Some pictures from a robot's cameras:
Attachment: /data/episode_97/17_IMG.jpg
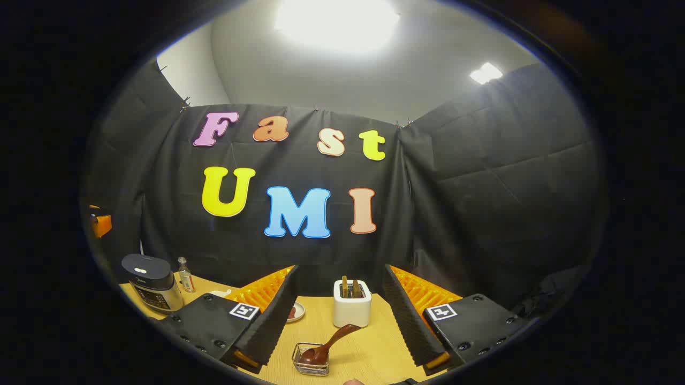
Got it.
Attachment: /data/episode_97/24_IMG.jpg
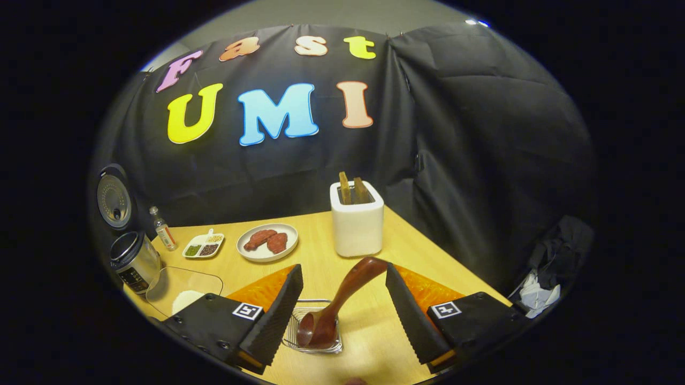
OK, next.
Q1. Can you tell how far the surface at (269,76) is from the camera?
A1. 0.576 metres

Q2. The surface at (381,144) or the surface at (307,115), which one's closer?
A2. The surface at (307,115)

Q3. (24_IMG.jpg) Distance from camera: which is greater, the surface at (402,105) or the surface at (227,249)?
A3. The surface at (402,105)

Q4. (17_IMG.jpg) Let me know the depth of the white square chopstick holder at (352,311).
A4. 0.427 metres

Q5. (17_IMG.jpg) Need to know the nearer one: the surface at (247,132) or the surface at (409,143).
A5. The surface at (247,132)

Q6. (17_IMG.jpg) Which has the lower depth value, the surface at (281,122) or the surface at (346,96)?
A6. The surface at (281,122)

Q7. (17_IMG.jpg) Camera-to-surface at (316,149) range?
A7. 1.086 metres

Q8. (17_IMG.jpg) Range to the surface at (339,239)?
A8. 0.962 metres

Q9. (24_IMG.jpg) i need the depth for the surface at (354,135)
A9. 0.790 metres

